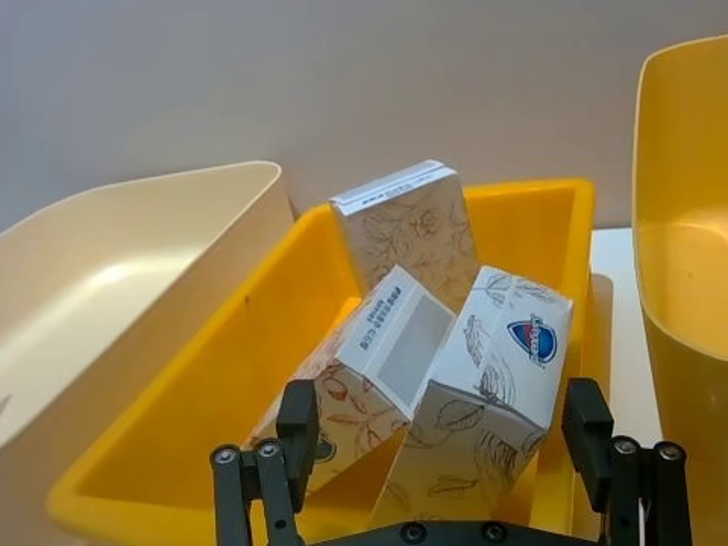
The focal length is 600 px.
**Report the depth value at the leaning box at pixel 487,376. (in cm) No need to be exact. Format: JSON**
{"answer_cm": 16}

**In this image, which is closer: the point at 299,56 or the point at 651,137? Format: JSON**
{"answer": "point at 651,137"}

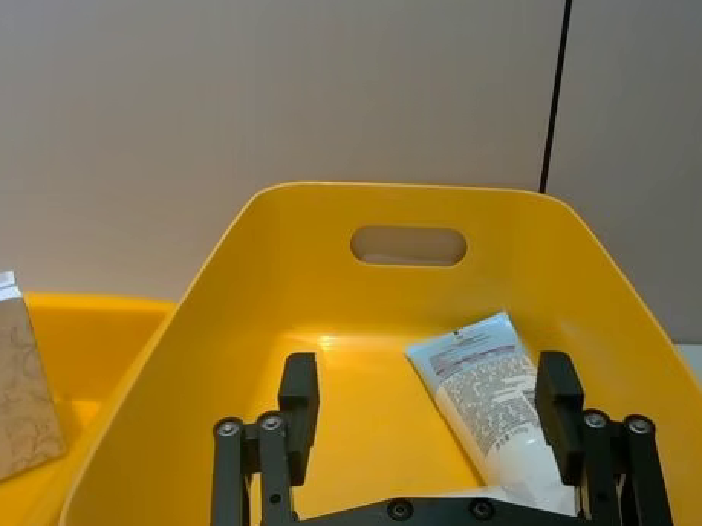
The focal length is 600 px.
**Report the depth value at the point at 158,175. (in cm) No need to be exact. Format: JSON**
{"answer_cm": 40}

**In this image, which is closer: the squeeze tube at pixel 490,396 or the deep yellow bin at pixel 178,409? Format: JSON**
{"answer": "deep yellow bin"}

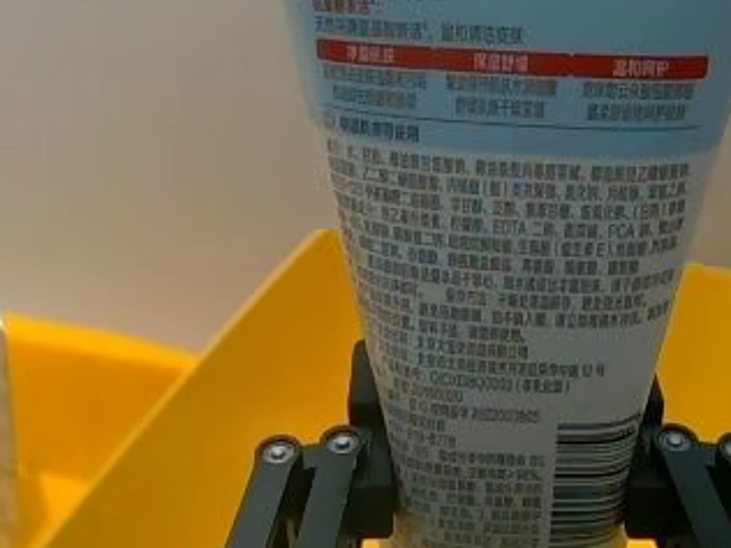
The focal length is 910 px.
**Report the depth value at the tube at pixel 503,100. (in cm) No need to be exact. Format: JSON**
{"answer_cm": 12}

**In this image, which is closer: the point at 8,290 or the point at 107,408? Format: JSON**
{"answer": "point at 107,408"}

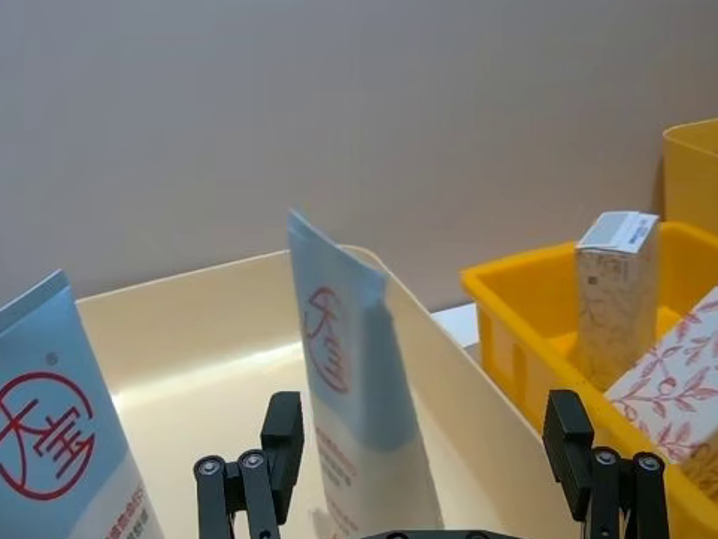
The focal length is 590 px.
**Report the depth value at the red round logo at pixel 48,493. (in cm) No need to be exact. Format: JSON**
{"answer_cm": 17}

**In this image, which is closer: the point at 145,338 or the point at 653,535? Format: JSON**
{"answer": "point at 653,535"}

